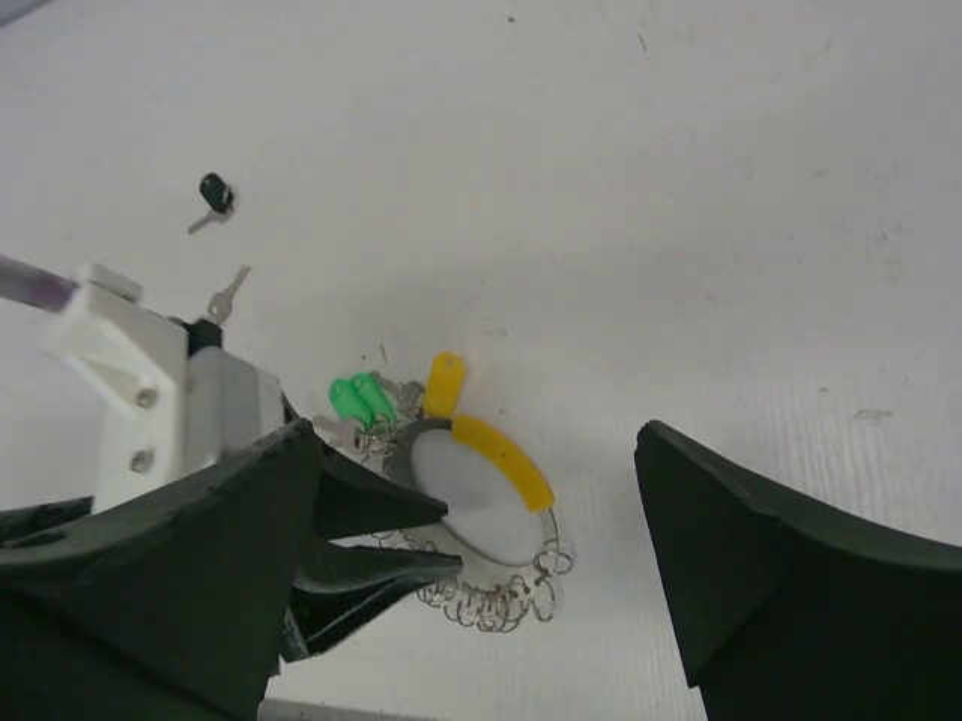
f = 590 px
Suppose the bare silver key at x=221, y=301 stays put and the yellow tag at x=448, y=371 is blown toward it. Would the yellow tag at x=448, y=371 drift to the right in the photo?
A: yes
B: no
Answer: B
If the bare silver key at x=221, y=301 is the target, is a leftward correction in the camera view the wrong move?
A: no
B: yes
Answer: A
